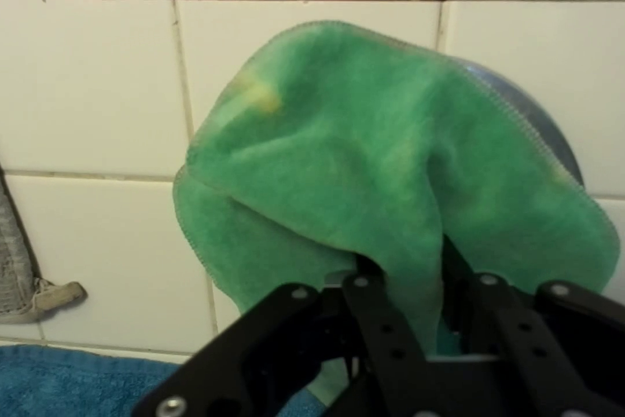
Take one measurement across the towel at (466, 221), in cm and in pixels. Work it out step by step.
Physical size: about 16.9 cm
Endpoints: (195, 135), (613, 269)
Size in the image = sqrt((613 - 195)^2 + (269 - 135)^2) = 439 px
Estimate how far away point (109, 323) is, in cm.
25.1
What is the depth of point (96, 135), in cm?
20.5
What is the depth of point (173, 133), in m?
0.201
